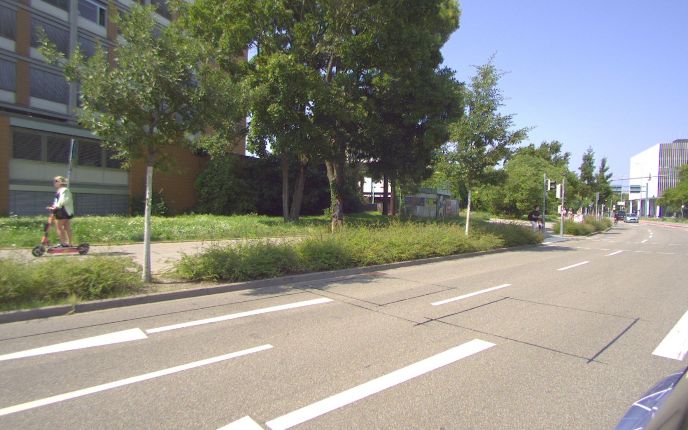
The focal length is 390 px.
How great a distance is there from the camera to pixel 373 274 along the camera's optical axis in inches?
357

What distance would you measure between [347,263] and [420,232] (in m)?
3.17

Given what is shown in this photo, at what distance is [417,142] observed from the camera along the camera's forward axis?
22346 mm

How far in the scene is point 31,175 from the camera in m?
18.3

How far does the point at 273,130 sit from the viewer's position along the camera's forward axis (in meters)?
18.3

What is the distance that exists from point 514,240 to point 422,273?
840cm

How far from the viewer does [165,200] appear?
2463 cm

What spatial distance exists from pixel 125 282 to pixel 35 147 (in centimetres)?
1692

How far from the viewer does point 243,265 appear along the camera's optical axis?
25.5ft

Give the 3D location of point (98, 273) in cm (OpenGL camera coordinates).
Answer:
(-398, -91, -617)

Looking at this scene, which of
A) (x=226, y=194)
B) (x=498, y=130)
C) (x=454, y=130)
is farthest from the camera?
(x=226, y=194)

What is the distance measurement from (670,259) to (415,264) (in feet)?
28.0

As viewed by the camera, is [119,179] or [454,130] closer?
[454,130]

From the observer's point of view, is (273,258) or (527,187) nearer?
(273,258)

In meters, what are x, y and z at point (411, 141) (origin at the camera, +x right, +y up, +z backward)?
(4.24, 4.42, -24.28)

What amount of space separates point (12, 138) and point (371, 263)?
60.1ft

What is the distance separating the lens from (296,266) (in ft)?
29.4

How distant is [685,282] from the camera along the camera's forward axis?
8.52 metres

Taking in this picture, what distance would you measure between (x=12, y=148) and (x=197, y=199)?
10.6 metres

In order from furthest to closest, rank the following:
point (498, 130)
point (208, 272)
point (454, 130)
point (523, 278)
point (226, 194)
point (226, 194)
point (454, 130)
point (498, 130)
point (523, 278)
point (208, 272)

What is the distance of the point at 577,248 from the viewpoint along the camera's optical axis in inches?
632

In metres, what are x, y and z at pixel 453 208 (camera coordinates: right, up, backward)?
(10.17, 0.62, -36.15)

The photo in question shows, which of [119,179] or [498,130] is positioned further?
[119,179]
